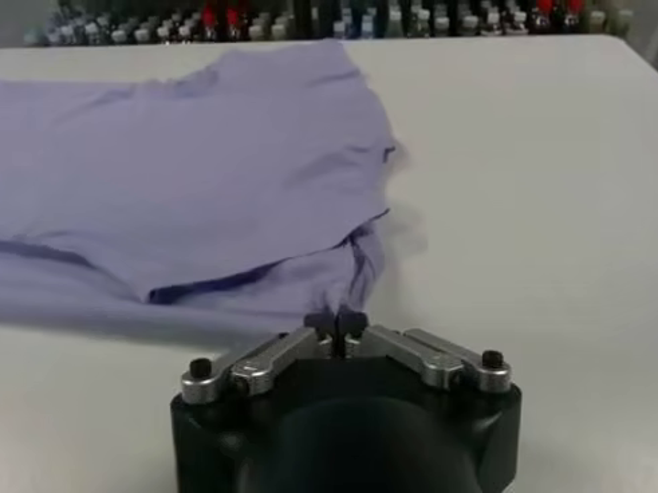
Is the T-shirt located at x=156, y=188 at less than 20 inches from the camera? Reply YES or NO.

YES

For this image, is the camera closer to pixel x=264, y=287 or not, when compared with pixel x=582, y=172? Reply YES or NO.

YES

Identify the one closer to the camera: pixel x=630, y=30 or pixel x=544, y=339. Reply in plain English.

Pixel x=544, y=339 is the nearer one.

Pixel x=463, y=370 nearer to the lens than pixel x=141, y=188? Reply YES or NO.

YES

